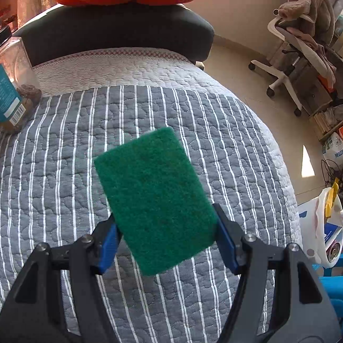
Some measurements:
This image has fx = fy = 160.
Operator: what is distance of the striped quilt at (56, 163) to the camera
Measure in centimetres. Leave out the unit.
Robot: 17.2
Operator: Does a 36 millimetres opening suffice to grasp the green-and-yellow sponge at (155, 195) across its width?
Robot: no
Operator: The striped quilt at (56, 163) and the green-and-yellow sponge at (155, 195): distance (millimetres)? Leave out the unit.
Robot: 155
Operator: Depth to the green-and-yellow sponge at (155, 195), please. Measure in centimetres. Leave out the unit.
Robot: 9.6
